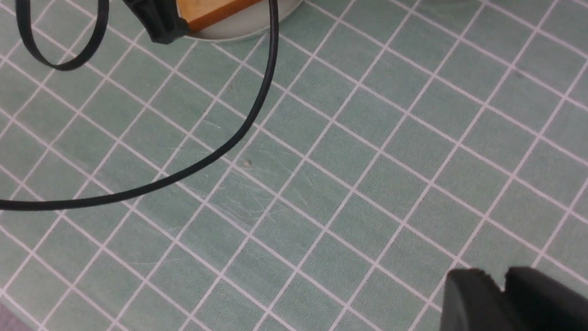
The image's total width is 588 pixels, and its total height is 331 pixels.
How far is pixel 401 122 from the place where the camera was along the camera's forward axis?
0.442 m

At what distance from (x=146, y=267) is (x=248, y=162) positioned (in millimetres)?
123

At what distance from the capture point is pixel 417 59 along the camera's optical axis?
0.456 metres

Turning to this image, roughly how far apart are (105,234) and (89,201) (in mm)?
34

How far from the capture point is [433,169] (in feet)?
1.405

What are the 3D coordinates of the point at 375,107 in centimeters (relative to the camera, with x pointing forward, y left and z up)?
(44.8, -7.0, 5.0)

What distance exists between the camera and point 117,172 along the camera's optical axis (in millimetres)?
457

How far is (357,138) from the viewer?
442mm

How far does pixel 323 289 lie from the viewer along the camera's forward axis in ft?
1.351

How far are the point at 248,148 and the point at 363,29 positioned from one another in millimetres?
148

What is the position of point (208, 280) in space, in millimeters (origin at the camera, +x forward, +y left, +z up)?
(423, 71, -95)

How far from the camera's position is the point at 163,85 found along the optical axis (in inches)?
18.73

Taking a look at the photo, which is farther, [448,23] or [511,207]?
[448,23]

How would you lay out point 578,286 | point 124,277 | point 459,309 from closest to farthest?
point 459,309, point 578,286, point 124,277

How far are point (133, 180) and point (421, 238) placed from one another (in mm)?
251

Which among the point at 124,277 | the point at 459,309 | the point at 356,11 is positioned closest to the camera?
the point at 459,309

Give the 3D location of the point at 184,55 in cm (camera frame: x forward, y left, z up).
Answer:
(48.1, 10.2, 10.2)

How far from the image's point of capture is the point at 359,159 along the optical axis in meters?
0.437

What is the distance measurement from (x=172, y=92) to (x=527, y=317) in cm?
42.0

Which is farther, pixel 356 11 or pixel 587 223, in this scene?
pixel 356 11

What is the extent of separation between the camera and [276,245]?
16.73 inches

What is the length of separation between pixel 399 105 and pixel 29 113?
338 mm

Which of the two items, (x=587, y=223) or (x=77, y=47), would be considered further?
(x=77, y=47)
